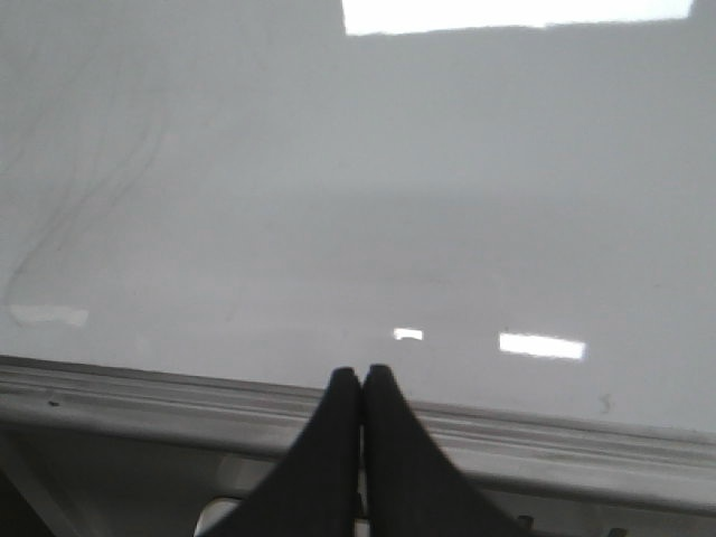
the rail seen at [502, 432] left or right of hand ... Right
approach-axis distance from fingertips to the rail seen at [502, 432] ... 30 millimetres
